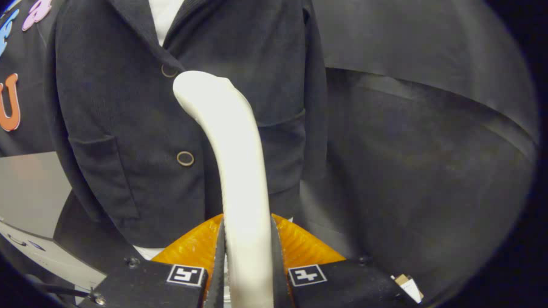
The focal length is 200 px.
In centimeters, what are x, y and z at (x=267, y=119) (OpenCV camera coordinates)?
(-0.8, -5.2, 25.5)

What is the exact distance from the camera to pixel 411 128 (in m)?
0.378

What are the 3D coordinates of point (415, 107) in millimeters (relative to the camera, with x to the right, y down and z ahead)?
(336, -112, 352)

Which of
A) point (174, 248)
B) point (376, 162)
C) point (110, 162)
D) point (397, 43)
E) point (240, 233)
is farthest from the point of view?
point (376, 162)

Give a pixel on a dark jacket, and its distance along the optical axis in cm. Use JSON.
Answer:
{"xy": [124, 93], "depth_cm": 15.9}

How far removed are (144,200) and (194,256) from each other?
201mm

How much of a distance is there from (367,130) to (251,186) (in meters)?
0.470

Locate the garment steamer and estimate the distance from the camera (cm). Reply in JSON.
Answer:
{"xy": [234, 172], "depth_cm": 12.1}

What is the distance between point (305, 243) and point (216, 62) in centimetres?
22.0

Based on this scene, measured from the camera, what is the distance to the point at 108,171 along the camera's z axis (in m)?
0.184

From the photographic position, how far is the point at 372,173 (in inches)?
20.70

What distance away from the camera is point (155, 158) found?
0.695 ft

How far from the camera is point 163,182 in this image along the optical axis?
228mm

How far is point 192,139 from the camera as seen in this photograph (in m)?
0.224

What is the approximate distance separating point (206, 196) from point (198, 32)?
0.251 meters

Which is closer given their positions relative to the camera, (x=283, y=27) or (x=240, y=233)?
(x=240, y=233)

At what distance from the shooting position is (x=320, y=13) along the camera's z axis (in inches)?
16.92

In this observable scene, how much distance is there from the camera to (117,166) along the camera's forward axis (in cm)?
18.9

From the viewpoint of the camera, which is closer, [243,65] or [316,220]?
[243,65]
